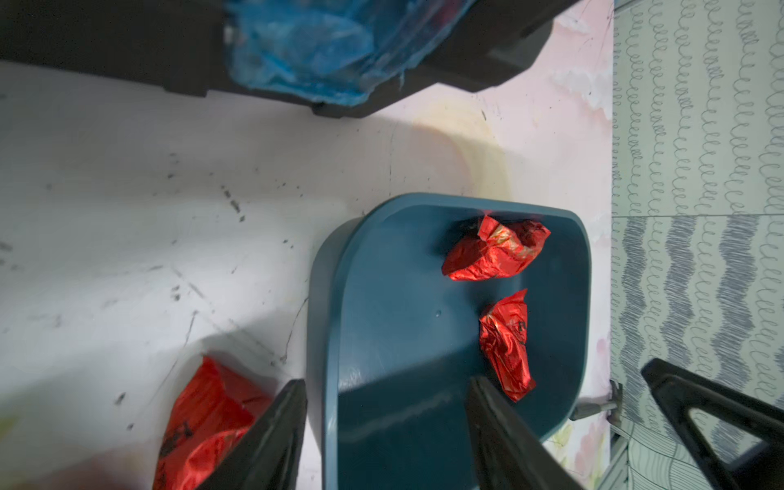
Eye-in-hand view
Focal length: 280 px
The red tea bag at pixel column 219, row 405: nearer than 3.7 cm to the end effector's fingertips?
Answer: No.
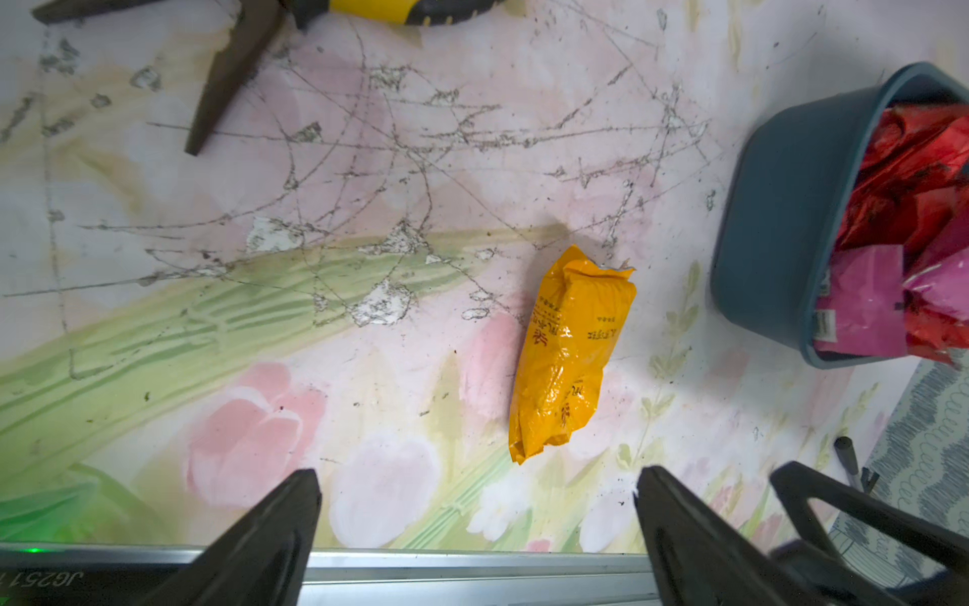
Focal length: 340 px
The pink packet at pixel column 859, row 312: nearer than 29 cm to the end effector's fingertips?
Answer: Yes.
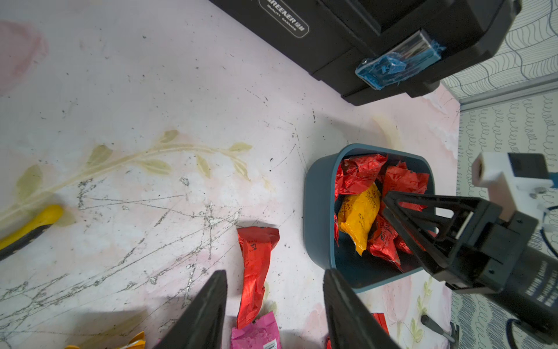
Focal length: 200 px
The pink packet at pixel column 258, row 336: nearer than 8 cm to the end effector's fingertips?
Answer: No.
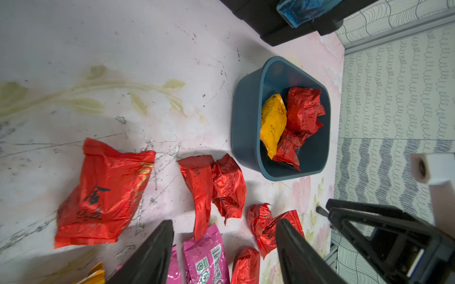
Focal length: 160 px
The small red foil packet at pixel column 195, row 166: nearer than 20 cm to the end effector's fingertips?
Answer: Yes.
